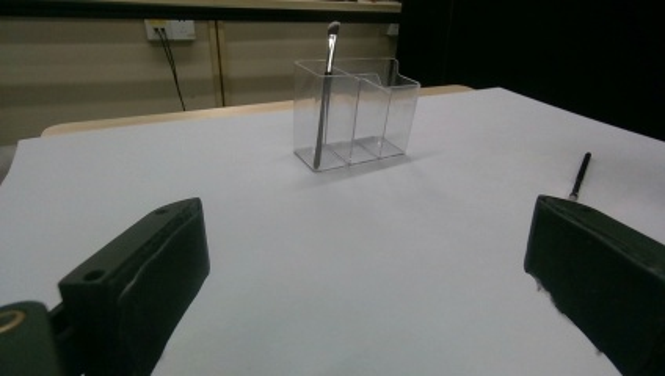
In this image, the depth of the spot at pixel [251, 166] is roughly 355 mm.
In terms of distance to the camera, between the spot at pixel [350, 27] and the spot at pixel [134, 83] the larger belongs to the spot at pixel [350, 27].
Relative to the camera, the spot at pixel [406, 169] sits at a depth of 376 mm.
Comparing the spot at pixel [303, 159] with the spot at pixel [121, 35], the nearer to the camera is the spot at pixel [303, 159].
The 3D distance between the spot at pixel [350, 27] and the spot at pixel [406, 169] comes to 1519 mm.
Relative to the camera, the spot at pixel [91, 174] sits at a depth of 318 mm.
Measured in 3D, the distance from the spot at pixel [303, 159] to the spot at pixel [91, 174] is 203 mm.
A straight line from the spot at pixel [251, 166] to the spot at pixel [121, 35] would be 1207 mm long.
